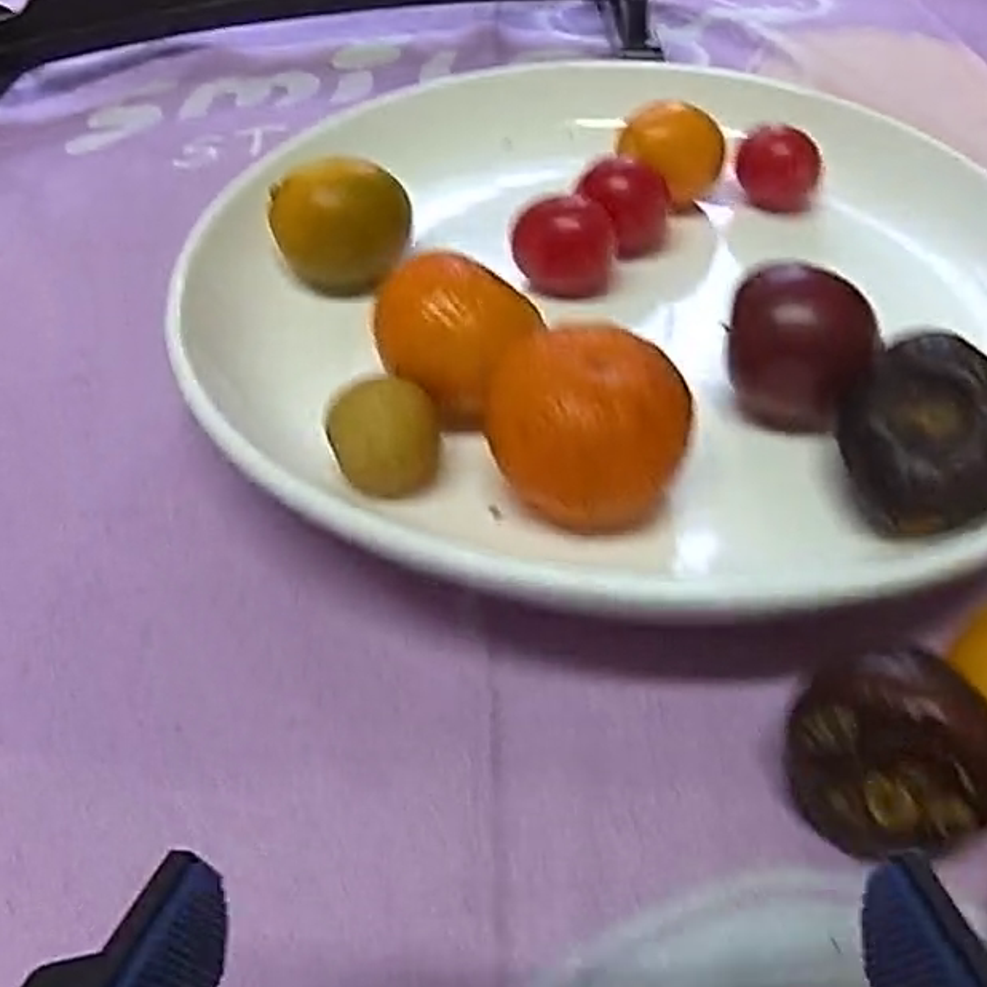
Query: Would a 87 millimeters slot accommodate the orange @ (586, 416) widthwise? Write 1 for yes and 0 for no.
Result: 1
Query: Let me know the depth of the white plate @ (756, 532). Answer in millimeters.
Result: 217 millimeters.
